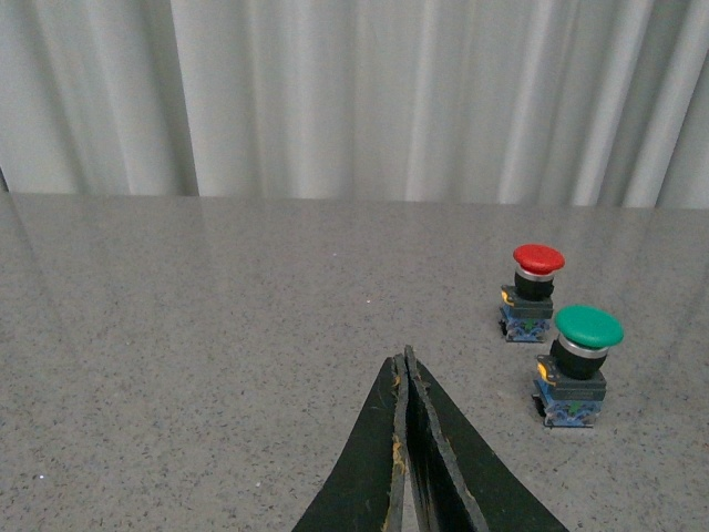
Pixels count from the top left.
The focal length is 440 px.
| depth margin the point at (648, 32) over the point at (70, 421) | 11.0 in |
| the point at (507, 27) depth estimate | 22.4 in |
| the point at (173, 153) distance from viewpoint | 26.3 in |
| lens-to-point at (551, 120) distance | 24.6 in |
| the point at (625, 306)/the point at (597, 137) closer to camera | The point at (625, 306) |
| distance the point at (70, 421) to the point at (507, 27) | 25.0 in |
